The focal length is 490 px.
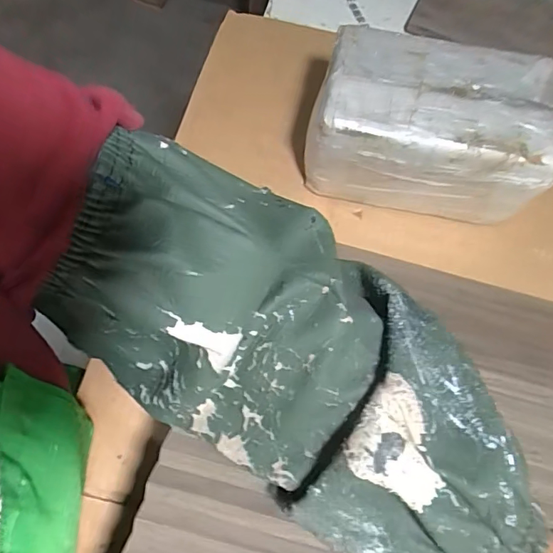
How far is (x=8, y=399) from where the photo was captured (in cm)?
19.4

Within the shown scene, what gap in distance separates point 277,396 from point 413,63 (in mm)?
299

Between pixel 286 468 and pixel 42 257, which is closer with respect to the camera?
pixel 42 257

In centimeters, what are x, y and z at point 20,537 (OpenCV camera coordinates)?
(-9.8, 10.0, 19.2)

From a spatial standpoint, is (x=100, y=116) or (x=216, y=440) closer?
(x=100, y=116)

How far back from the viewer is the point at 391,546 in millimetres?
234

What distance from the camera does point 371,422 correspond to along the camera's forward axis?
0.22 meters

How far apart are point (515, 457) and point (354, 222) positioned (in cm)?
27.3

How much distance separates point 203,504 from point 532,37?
1.820 ft

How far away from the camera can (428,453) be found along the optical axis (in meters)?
0.23

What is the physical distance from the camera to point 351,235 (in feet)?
1.53

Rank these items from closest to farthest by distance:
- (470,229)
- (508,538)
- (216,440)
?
(508,538)
(216,440)
(470,229)

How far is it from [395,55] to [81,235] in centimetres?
32.1

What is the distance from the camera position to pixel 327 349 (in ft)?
0.77

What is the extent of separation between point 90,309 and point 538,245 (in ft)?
1.35

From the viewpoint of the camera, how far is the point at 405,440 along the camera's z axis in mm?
223

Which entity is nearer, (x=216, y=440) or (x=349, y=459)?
(x=349, y=459)

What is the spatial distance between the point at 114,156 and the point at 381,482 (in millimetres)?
179

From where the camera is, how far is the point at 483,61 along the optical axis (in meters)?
0.41

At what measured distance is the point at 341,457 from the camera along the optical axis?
0.23 meters

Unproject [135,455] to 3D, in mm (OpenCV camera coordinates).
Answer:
(-109, 138, 383)

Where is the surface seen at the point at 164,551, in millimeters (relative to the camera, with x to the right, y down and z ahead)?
(-61, 148, 268)

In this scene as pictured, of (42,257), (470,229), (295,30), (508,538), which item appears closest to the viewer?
(42,257)
